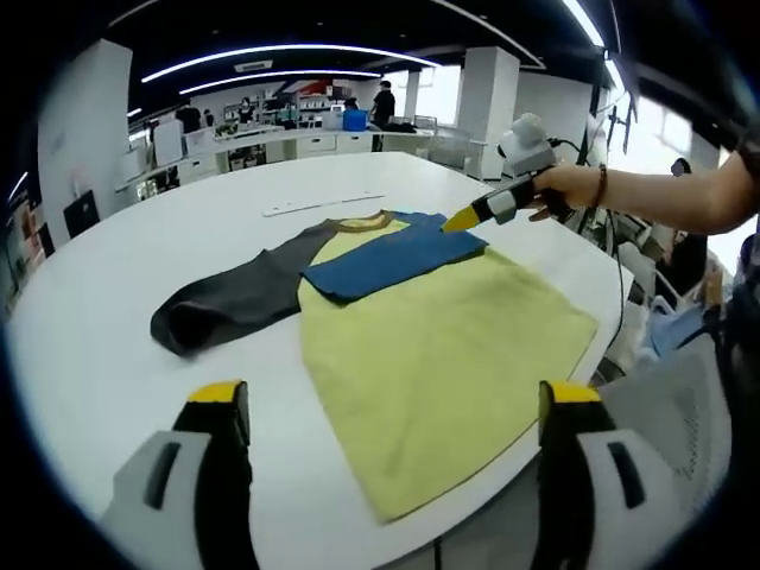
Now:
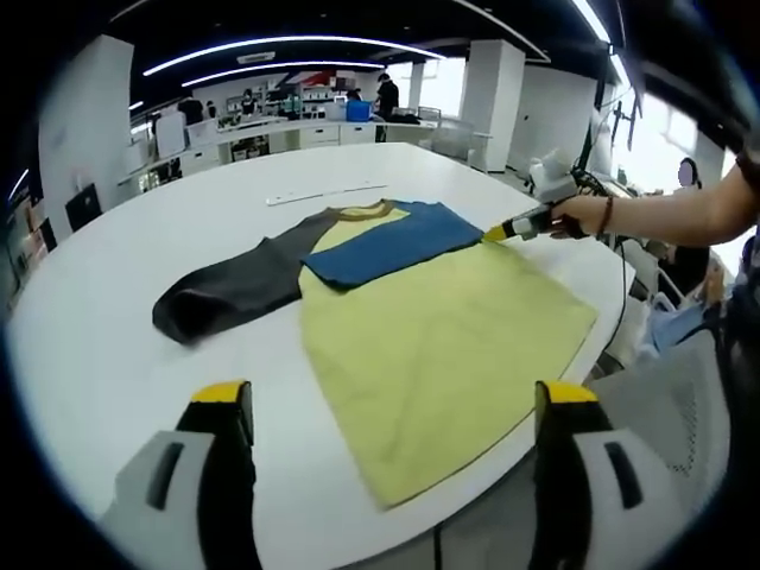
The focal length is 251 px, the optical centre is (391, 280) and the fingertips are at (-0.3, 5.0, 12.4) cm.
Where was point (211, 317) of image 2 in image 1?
[209, 330]
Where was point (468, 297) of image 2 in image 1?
[468, 309]
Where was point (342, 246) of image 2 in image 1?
[341, 258]
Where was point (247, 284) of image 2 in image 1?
[245, 296]
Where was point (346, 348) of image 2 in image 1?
[346, 361]
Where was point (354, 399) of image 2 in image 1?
[354, 413]
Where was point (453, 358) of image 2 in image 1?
[453, 370]
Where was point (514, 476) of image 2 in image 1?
[515, 488]
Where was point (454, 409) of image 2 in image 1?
[455, 421]
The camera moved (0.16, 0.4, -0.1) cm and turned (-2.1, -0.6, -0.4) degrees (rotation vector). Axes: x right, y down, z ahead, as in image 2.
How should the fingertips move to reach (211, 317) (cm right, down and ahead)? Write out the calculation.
Same point in image 1: (209, 330)
Lens distortion: too large to triangulate
Depth ≈ 22.3 cm
Right of the camera ≈ -19.9 cm
Down from the camera ≈ 4.2 cm
From the fingertips = (right, down, depth) - fingertips = (-19.9, 4.2, 22.3) - (-0.3, 5.0, 12.4) = (-19.6, -0.8, 9.9) cm
Is that point where the fingertips would close? no
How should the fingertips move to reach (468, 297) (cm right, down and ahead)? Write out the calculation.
Same point in image 1: (468, 309)
Lens distortion: small
Without the rotation = (468, 309) rotated by (2.1, 0.6, 0.4) degrees = (470, 300)
Disparity in y = 300 - 297 = 3 px, too small to triangulate
Depth ≈ 29.9 cm
Right of the camera ≈ 9.4 cm
Down from the camera ≈ 2.1 cm
From the fingertips = (right, down, depth) - fingertips = (9.4, 2.1, 29.9) - (-0.3, 5.0, 12.4) = (9.7, -2.9, 17.5) cm
Is that point where the fingertips would close? no
